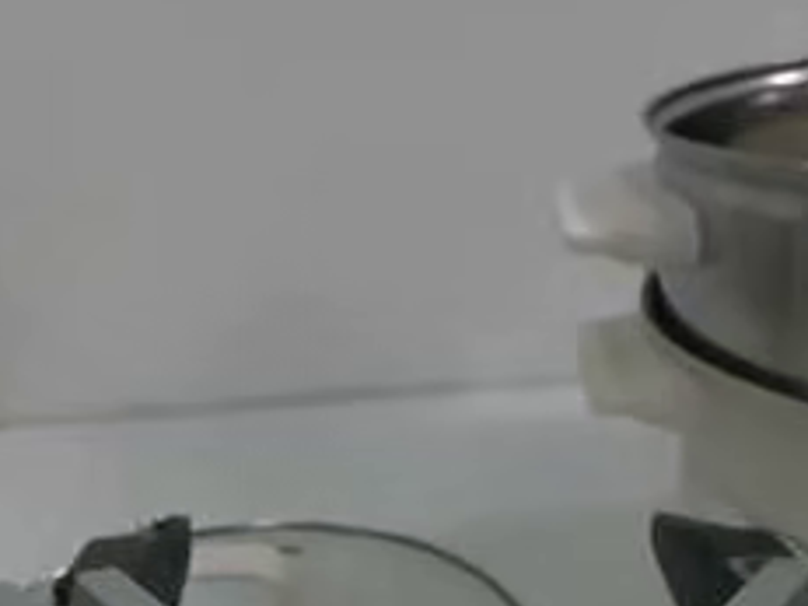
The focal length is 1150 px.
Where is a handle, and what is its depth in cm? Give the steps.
Position in the image: (627, 222)
Edges: (557, 217), (694, 217)
Size in the image = 694 − 557 = 137 px
Real size ≈ 4.9 cm
Depth = focal length × real size / size in the image = 1150 × 4.9 / 137 = 41.1 cm
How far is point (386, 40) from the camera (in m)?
0.70
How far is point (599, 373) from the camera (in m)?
0.42
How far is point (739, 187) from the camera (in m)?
0.35
